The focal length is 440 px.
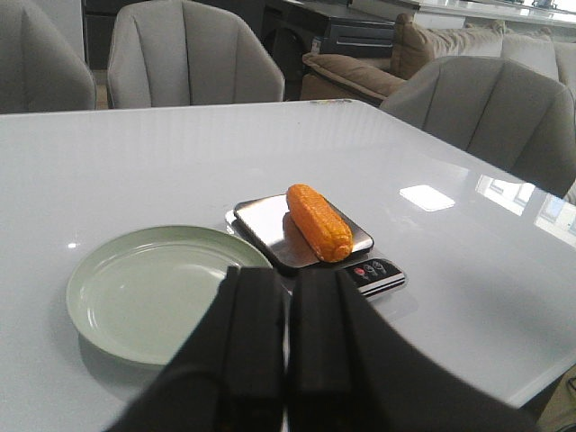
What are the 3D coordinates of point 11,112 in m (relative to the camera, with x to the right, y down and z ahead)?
(-0.621, -0.186, 0.996)

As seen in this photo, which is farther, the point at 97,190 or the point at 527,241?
the point at 527,241

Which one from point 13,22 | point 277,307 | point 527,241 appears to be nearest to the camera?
point 277,307

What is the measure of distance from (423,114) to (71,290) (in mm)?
996

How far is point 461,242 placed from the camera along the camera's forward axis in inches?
25.20

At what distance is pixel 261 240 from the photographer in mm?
502

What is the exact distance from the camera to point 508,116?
1082 millimetres

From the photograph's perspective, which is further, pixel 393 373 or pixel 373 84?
pixel 373 84

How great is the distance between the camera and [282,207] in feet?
1.876

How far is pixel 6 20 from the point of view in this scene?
0.954 m

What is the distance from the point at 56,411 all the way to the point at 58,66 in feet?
2.806

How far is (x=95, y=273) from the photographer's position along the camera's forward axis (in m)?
0.437

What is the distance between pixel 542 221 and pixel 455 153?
0.265m

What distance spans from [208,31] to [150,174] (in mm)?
698

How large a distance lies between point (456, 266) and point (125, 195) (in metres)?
0.455

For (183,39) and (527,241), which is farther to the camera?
(183,39)

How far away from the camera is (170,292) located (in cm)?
44.7

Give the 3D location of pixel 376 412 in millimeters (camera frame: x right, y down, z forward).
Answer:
(13, 31, 63)

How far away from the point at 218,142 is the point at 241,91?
498 mm

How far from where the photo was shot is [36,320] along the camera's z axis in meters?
0.396

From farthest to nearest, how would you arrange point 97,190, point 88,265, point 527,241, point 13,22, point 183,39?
point 183,39 > point 13,22 > point 527,241 > point 97,190 > point 88,265

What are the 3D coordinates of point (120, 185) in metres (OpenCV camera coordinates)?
(-0.238, -0.014, 0.626)

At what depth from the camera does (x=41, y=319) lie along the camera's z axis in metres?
0.398
